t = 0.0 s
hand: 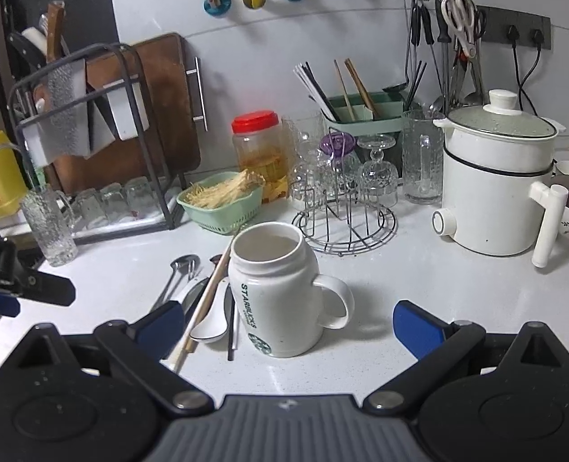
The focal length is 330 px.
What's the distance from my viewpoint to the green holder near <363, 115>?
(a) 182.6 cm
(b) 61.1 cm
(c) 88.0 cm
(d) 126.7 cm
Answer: (b) 61.1 cm
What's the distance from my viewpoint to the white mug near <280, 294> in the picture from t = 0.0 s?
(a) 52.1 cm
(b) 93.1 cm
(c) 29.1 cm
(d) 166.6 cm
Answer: (c) 29.1 cm
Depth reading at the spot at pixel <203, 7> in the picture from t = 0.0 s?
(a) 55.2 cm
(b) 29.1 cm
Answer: (a) 55.2 cm
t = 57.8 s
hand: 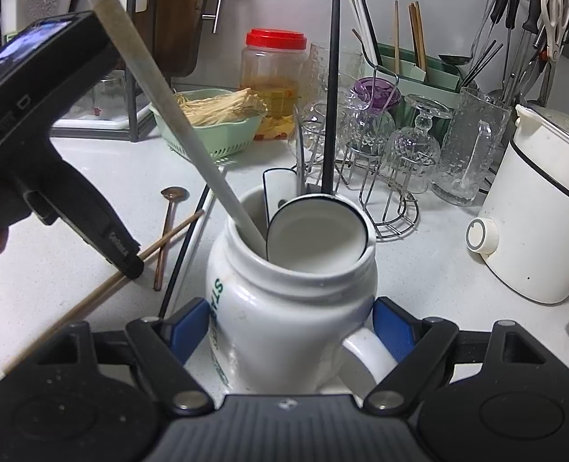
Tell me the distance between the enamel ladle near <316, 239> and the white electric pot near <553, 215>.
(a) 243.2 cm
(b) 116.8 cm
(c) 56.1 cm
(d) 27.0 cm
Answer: (d) 27.0 cm
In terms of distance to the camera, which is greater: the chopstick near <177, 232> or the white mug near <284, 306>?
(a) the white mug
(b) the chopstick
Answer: (b) the chopstick
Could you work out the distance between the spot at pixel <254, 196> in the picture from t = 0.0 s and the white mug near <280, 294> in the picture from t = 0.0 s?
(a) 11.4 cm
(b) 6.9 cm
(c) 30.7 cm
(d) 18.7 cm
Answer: (c) 30.7 cm
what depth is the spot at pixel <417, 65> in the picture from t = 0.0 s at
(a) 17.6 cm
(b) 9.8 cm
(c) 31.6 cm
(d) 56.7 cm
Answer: (d) 56.7 cm
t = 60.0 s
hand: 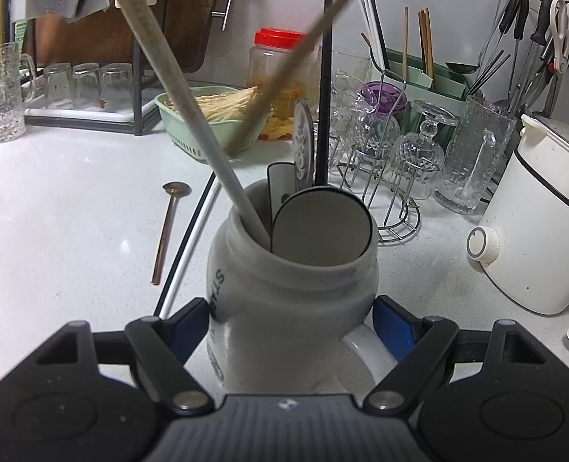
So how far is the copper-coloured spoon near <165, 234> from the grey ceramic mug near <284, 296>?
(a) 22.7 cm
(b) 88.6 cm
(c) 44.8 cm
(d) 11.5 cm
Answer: (a) 22.7 cm
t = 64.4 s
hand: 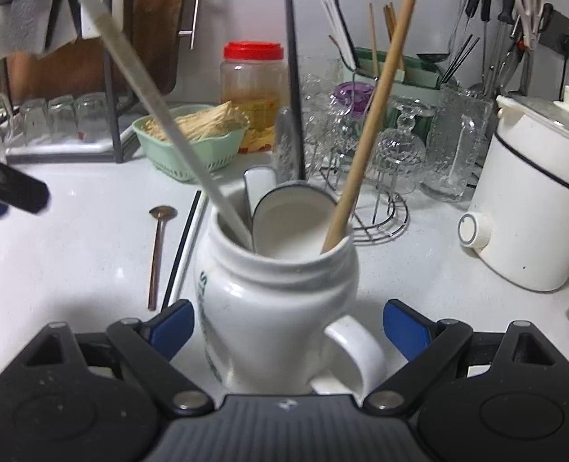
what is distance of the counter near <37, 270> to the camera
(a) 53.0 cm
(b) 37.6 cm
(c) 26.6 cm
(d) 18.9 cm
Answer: (c) 26.6 cm
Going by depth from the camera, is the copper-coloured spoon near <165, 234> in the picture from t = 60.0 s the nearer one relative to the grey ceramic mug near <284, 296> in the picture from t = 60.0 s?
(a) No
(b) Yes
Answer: (a) No
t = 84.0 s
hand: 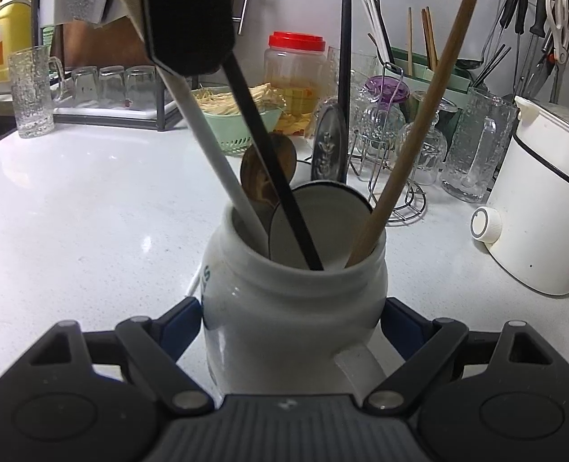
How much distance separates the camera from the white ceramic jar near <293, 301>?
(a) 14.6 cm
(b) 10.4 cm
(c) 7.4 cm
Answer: (b) 10.4 cm
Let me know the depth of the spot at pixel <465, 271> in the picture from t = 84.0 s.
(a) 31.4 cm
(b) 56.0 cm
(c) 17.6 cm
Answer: (a) 31.4 cm
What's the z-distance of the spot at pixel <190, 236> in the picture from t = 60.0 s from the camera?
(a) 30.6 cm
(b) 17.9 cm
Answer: (a) 30.6 cm
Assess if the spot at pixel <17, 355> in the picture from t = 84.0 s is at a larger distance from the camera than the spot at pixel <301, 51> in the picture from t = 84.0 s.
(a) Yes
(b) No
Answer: (b) No
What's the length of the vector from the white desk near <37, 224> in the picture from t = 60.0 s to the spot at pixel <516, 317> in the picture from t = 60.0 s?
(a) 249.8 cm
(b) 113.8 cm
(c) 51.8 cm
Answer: (c) 51.8 cm
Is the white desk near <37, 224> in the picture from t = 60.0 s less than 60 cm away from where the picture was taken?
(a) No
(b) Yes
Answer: (b) Yes
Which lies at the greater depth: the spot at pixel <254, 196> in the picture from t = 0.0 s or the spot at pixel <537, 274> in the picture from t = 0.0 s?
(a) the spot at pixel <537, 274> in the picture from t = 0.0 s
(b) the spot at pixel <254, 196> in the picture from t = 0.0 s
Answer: (b) the spot at pixel <254, 196> in the picture from t = 0.0 s
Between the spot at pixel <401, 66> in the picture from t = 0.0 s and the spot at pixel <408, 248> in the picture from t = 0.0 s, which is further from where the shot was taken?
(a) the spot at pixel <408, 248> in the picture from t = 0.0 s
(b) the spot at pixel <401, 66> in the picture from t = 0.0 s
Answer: (b) the spot at pixel <401, 66> in the picture from t = 0.0 s
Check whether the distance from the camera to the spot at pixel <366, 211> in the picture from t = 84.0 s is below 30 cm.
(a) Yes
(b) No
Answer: (a) Yes
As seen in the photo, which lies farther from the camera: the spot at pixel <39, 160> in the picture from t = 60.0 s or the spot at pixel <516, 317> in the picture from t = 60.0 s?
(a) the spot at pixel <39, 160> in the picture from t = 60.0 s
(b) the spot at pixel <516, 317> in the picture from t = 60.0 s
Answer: (a) the spot at pixel <39, 160> in the picture from t = 60.0 s
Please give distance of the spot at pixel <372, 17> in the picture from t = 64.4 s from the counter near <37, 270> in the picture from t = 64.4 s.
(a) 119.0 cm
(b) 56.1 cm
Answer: (b) 56.1 cm
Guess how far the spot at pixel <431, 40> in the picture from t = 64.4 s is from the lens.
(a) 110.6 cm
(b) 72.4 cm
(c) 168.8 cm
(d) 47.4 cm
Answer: (d) 47.4 cm
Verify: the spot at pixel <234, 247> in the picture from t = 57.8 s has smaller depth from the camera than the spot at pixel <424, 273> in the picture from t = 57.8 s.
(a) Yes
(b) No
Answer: (a) Yes
